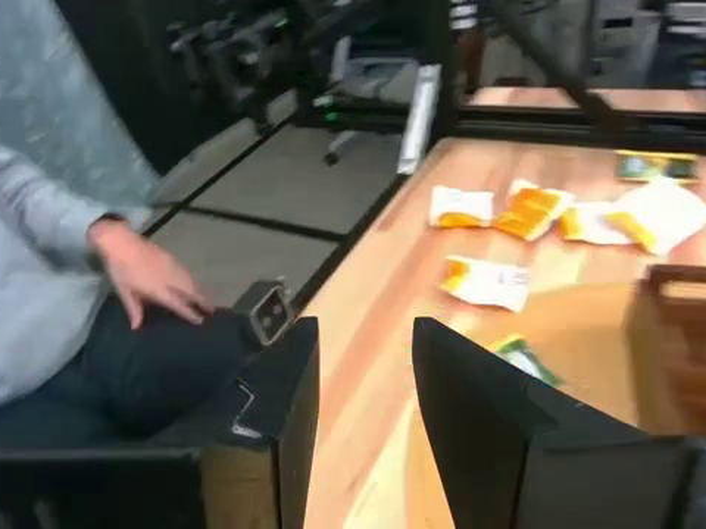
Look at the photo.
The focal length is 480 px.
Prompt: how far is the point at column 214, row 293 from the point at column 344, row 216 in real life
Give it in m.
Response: 0.648m.

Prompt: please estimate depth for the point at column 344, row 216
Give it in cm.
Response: 209.1cm.

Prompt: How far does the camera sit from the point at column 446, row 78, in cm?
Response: 66.8cm.

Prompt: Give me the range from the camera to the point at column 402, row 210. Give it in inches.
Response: 23.5in.

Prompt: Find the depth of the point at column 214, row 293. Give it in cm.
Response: 182.9cm.

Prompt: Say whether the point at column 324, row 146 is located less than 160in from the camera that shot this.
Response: Yes.

